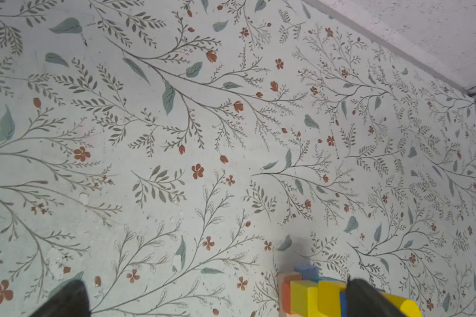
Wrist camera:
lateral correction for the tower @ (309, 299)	right
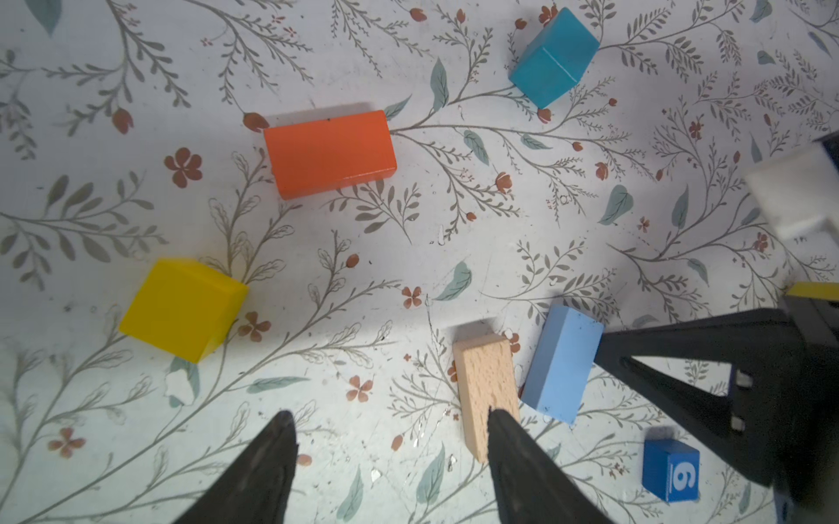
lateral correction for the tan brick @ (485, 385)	right
